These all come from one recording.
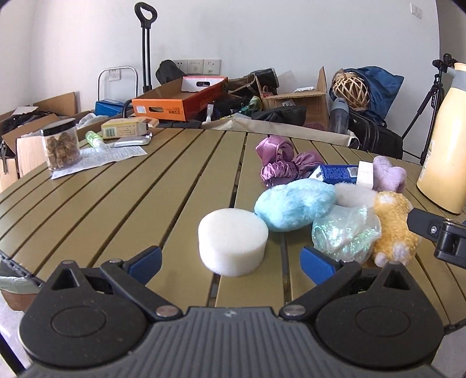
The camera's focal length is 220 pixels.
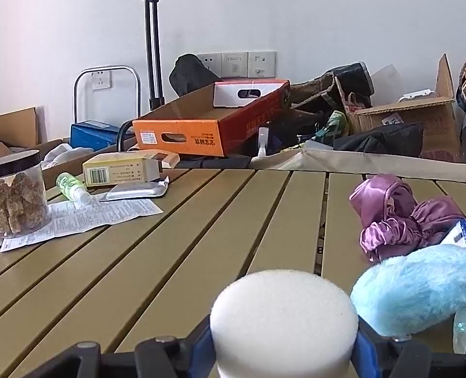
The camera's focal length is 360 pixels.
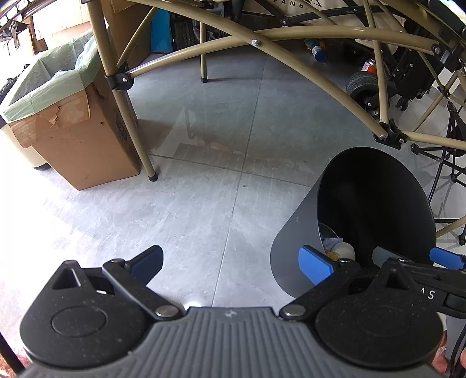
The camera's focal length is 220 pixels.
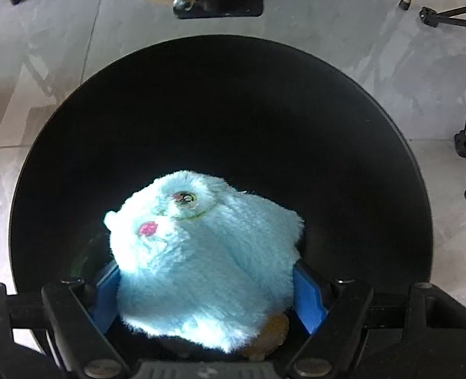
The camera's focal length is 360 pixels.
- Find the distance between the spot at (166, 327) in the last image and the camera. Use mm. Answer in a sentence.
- The spot at (166, 327) in the last image appears at a camera distance of 119 mm.
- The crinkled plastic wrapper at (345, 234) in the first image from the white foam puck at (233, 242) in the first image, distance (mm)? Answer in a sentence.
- As the crow flies, the crinkled plastic wrapper at (345, 234) in the first image to the white foam puck at (233, 242) in the first image is 93 mm.
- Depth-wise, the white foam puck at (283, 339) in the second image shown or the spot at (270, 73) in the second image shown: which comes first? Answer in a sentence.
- Of the white foam puck at (283, 339) in the second image shown and the spot at (270, 73) in the second image shown, nearest the camera position is the white foam puck at (283, 339) in the second image shown.
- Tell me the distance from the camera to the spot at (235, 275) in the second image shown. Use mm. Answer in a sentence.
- The spot at (235, 275) in the second image shown has a depth from the camera of 286 mm.
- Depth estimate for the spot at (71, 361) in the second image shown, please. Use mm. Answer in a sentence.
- The spot at (71, 361) in the second image shown lies at roughly 84 mm from the camera.
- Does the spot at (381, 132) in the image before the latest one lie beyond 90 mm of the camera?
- yes
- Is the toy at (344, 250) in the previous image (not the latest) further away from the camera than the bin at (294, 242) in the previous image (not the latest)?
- yes
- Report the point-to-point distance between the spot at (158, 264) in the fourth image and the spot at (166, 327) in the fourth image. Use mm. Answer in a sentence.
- From the spot at (158, 264) in the fourth image to the spot at (166, 327) in the fourth image it is 23 mm.
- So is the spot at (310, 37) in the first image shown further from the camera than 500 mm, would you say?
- yes
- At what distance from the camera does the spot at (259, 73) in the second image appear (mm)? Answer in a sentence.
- The range from the camera to the spot at (259, 73) in the second image is 1126 mm.
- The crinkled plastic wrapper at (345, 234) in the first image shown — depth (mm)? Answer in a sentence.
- The crinkled plastic wrapper at (345, 234) in the first image shown has a depth from the camera of 159 mm.
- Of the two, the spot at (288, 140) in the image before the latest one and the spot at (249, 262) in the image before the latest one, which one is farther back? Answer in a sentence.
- Given the spot at (288, 140) in the image before the latest one and the spot at (249, 262) in the image before the latest one, the farther one from the lens is the spot at (288, 140) in the image before the latest one.
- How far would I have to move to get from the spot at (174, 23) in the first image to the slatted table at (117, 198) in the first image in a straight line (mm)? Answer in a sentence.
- Measured in 3D, the distance from the spot at (174, 23) in the first image to the slatted table at (117, 198) in the first image is 1100 mm.
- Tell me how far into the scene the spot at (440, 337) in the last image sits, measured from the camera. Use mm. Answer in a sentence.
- Measured from the camera, the spot at (440, 337) in the last image is 65 mm away.
